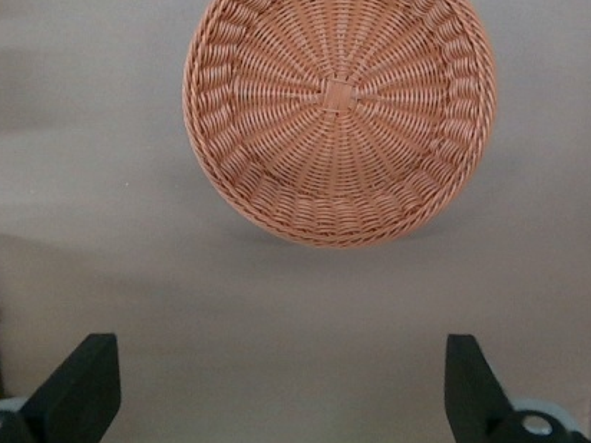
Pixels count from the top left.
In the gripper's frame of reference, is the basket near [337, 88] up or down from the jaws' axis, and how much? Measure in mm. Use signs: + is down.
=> -62
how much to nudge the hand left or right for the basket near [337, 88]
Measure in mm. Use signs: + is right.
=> 24
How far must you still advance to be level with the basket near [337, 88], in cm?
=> 41
